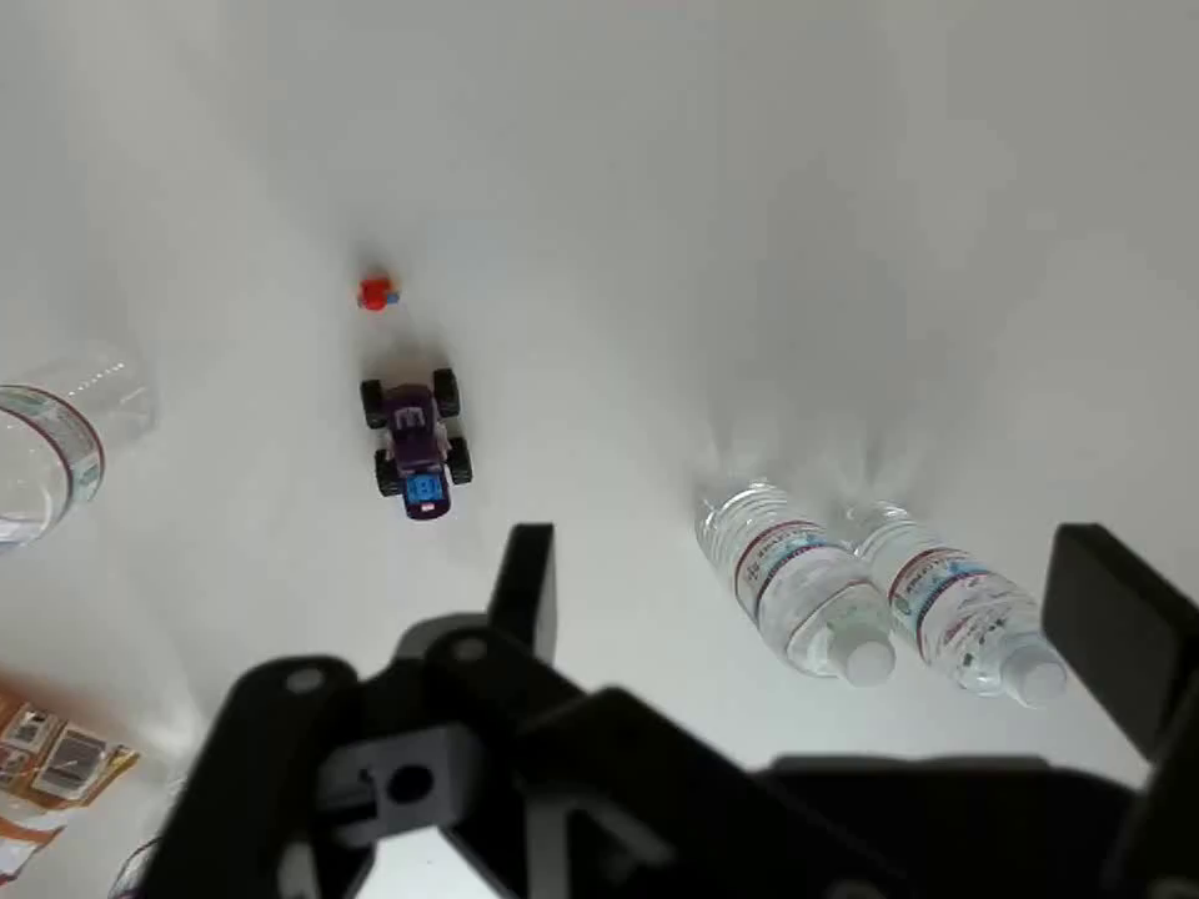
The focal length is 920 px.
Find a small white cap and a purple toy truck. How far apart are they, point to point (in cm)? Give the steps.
Small white cap: at (1034, 669), depth ≈ 44.2 cm
Purple toy truck: at (419, 453), depth ≈ 49.6 cm
Difference in the image plane ≈ 32.6 cm
Depth difference = 49.6 - 44.2 = 5.4 cm
Total distance = sqrt(difference in the image plane^2 + depth difference^2) = sqrt(32.6^2 + 5.4^2) = 33.0 cm
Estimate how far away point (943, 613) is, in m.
0.485
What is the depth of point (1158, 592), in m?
0.130
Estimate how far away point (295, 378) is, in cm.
51.4
